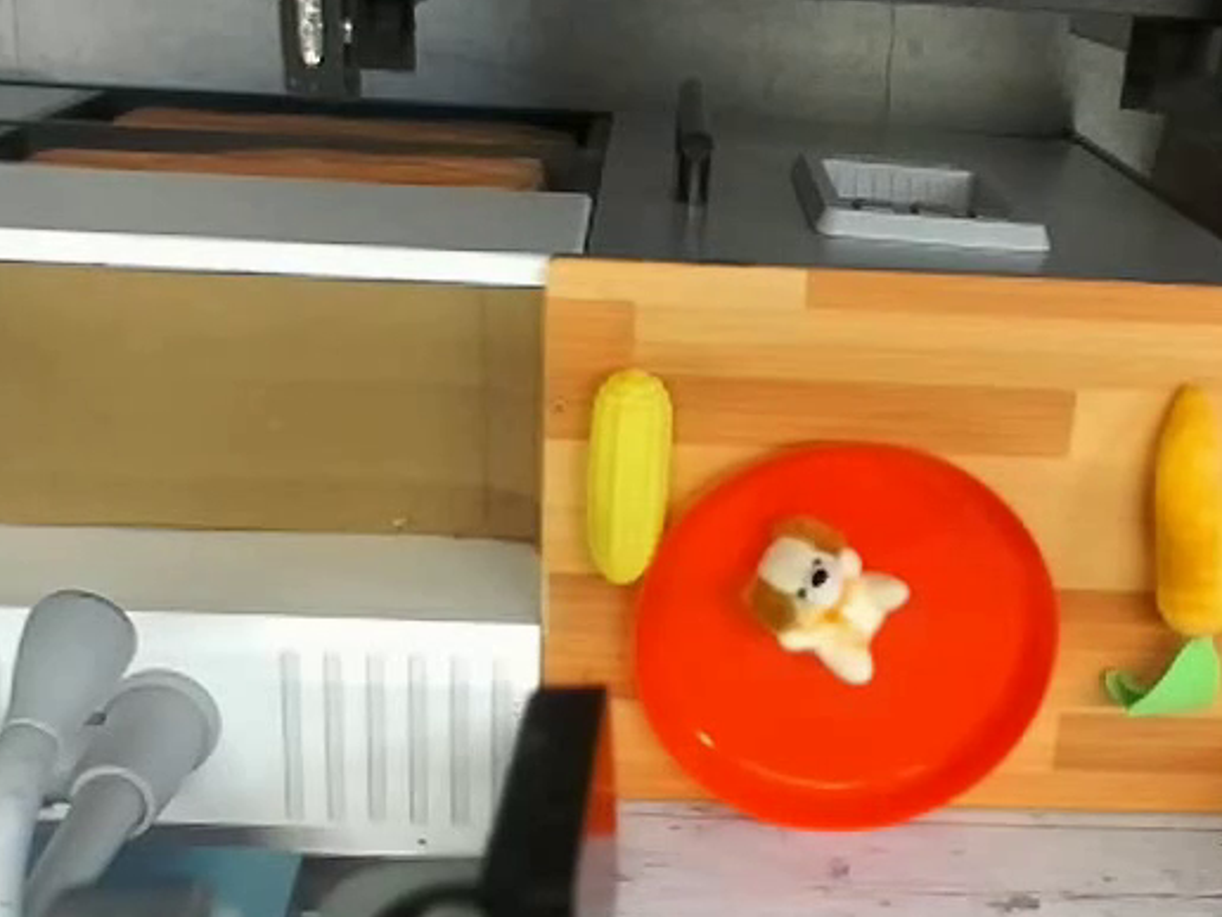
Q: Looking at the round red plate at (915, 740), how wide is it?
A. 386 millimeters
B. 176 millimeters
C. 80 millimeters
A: B.
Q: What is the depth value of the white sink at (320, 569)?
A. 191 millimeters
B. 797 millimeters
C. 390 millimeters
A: B.
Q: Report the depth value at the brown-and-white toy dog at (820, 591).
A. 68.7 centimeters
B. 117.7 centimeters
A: A.
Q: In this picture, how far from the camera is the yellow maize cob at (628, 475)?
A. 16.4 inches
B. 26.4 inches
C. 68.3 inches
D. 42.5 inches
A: B.
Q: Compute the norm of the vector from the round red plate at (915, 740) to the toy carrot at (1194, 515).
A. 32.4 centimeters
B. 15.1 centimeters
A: B.
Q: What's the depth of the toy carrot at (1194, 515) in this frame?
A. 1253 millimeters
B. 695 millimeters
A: B.
